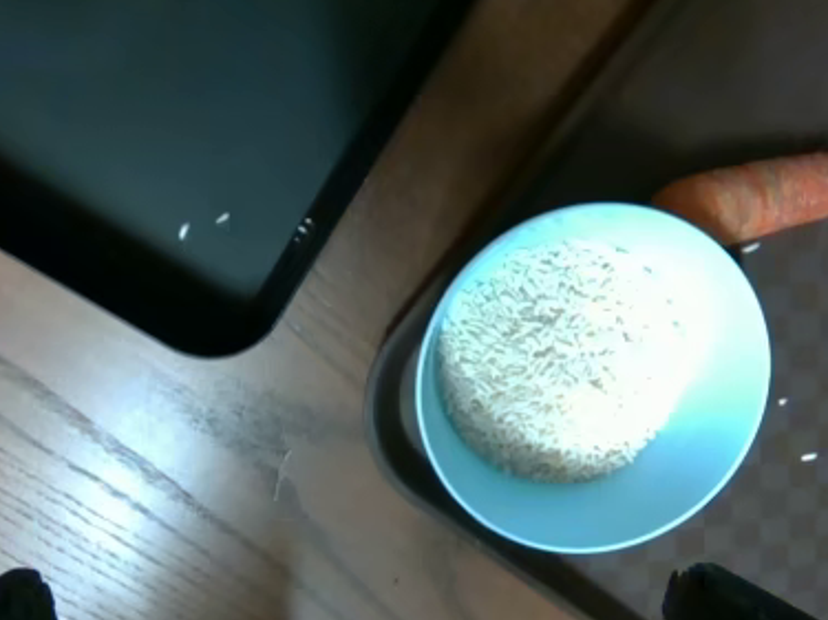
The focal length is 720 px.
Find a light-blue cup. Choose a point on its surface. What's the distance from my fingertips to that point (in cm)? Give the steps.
Where the fingertips would meet: pixel (348, 605), depth ≈ 9.5 cm
Light-blue cup: pixel (603, 515), depth ≈ 26.3 cm
Forward = object depth - fingertip depth = 26.3 - 9.5 = 16.8 cm
Right of the fingertips ≈ 9.2 cm
Down from the fingertips ≈ 2.6 cm
Distance = sqrt(forward^2 + right^2 + down^2) = sqrt(16.8^2 + 9.2^2 + 2.6^2) = 19.3 cm
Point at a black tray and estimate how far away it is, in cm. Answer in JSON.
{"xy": [800, 51], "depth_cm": 26.3}
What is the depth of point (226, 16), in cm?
25.1
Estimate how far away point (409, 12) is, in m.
0.254
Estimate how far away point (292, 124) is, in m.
0.259
